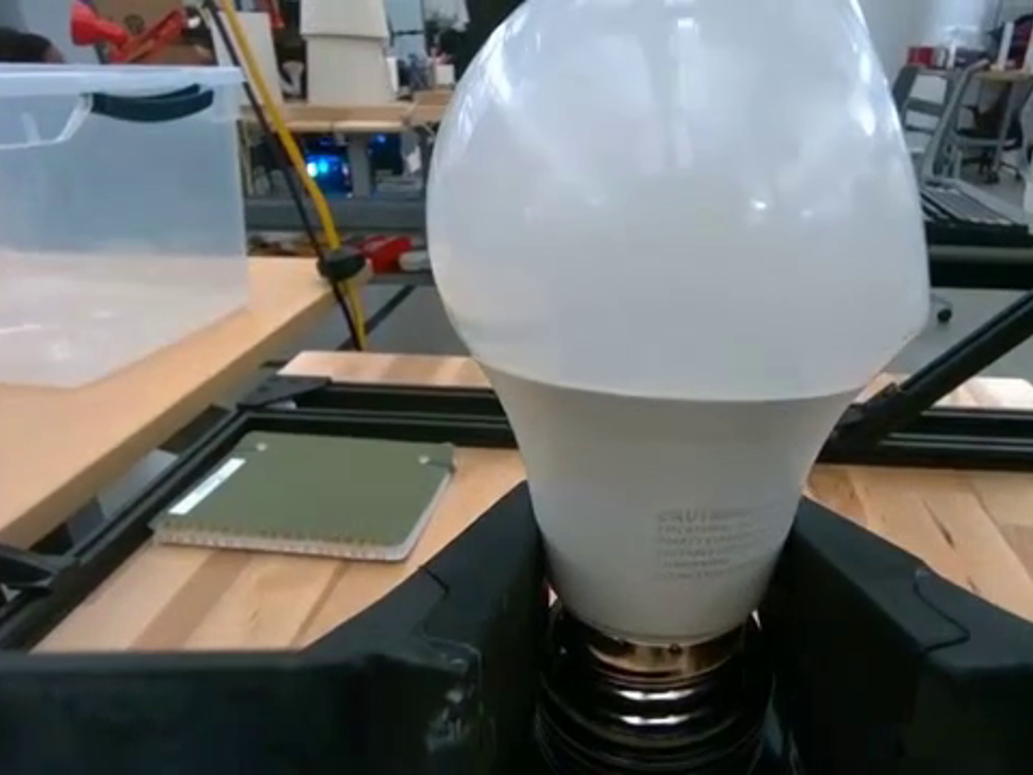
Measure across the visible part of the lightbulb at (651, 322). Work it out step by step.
Physical size ≈ 4.7 cm
Opposite edges: (453, 322), (922, 322)
Size in pixels = 922 − 453 = 469 px
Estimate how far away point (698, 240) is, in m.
0.06
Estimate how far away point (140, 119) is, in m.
0.60
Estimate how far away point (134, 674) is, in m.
0.03
